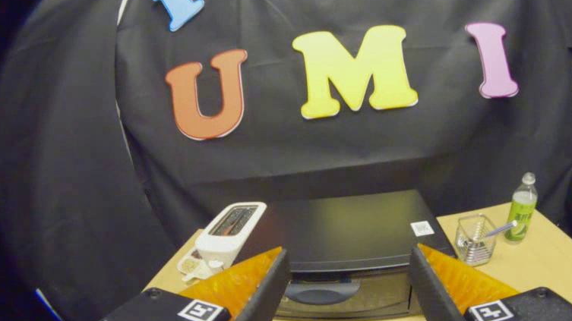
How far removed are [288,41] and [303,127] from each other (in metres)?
0.32

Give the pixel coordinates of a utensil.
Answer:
[500, 230]

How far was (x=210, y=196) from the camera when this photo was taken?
85.9 centimetres

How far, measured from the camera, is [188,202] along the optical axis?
0.90 metres

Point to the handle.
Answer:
[321, 291]

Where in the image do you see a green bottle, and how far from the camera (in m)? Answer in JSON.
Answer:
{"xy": [522, 207], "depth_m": 0.336}

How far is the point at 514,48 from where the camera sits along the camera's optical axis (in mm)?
457

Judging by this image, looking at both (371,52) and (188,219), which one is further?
(188,219)

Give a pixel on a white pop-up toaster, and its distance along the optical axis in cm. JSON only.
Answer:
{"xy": [229, 231], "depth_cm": 51.2}

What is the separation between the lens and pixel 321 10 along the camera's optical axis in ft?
2.06

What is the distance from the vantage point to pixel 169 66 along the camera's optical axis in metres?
0.80

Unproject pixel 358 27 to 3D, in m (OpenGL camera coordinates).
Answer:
(0.192, 0.466, -0.616)

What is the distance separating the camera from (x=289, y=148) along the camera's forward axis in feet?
2.46

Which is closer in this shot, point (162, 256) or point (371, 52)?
point (371, 52)

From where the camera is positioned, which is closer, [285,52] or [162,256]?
[285,52]

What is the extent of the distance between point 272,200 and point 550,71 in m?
1.18

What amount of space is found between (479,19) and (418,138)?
21.46 inches

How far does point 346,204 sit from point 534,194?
0.43m

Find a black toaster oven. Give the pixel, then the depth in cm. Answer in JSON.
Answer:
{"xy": [346, 236], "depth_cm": 37.1}

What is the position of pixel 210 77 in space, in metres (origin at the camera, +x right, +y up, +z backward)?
(-0.273, 0.315, -0.764)

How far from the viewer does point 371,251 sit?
313 millimetres

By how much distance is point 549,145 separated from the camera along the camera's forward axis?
1.612 ft
